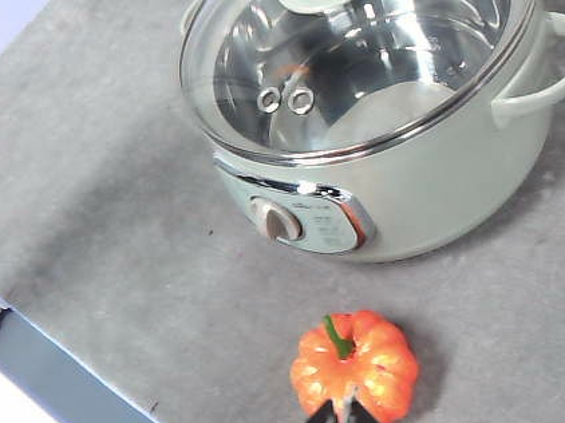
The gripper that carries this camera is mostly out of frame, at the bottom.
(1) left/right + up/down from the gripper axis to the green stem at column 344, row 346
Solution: right 0.3 cm, down 9.3 cm
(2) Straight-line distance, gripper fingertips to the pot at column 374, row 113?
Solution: 42.4 cm
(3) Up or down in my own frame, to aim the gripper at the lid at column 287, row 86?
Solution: up
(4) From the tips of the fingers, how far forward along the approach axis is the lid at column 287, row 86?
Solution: 41.6 cm
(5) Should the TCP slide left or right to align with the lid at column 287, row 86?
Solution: left
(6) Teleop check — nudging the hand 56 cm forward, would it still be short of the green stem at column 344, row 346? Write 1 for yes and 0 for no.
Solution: 0
